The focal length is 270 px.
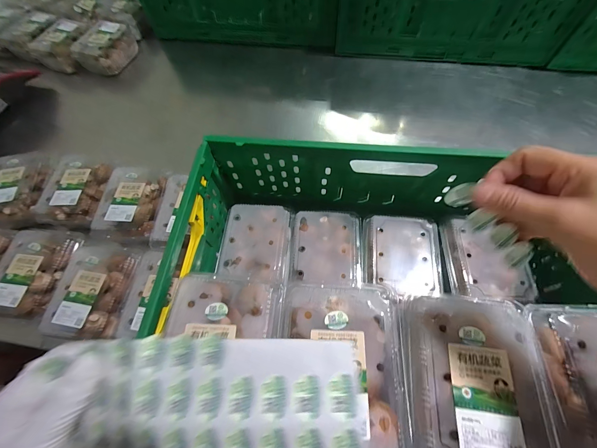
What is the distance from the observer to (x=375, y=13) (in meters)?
0.71

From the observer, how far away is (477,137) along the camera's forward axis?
2.326ft

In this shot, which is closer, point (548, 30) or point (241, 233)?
point (241, 233)

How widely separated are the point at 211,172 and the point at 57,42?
0.74 meters

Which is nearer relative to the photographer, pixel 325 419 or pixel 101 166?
pixel 325 419

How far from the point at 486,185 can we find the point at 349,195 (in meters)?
0.31

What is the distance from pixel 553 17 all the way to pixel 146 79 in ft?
3.77

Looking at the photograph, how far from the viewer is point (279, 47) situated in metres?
0.83

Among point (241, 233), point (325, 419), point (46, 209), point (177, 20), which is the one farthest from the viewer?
point (177, 20)

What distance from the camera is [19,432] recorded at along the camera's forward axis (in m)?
0.17

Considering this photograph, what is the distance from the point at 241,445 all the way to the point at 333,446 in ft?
0.18

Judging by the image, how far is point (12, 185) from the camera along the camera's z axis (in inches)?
23.32

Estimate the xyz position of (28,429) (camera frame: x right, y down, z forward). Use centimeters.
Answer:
(-16.9, 12.8, 16.8)

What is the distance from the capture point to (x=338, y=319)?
0.29 meters

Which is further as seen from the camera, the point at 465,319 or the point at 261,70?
the point at 261,70

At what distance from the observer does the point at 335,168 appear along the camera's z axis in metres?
0.44

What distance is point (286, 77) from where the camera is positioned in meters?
0.87

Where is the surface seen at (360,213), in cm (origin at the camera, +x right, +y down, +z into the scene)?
(12.7, -2.2, 55.0)

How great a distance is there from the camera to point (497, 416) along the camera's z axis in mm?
242

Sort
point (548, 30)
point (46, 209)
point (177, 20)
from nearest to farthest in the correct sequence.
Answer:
1. point (46, 209)
2. point (548, 30)
3. point (177, 20)

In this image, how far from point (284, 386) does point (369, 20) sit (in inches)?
34.50

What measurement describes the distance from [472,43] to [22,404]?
1.05 metres

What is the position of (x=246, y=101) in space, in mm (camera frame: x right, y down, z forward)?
(-173, -404, 885)
